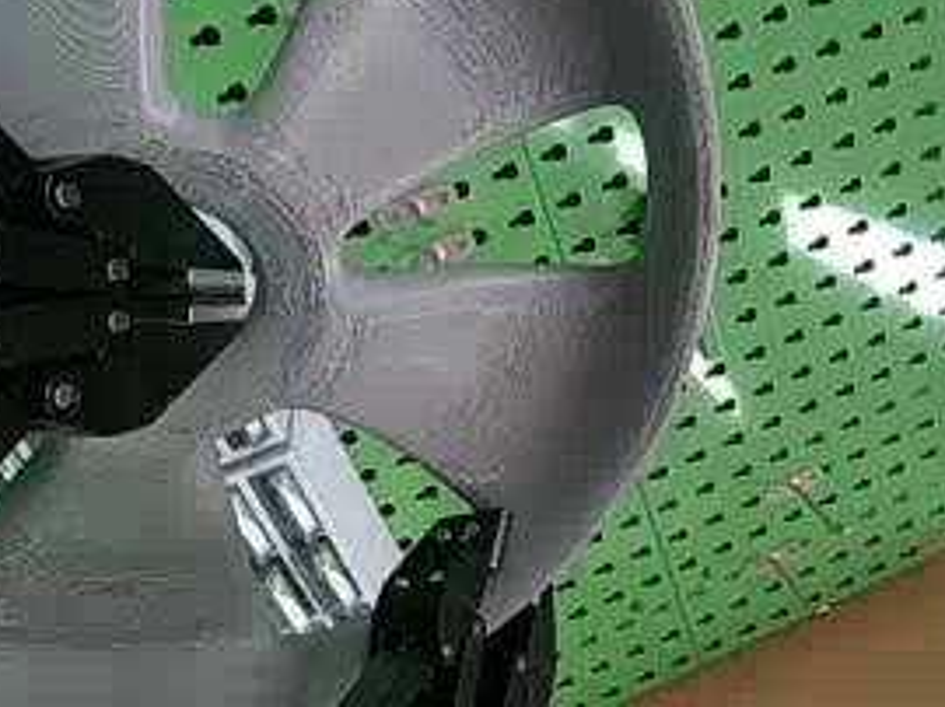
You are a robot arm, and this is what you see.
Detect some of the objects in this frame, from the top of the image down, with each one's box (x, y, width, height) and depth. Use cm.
silver metal part: [374, 186, 84, 45]; 70.9 cm
silver metal part: [420, 231, 56, 39]; 72.9 cm
silver metal part: [214, 410, 188, 227]; 62.0 cm

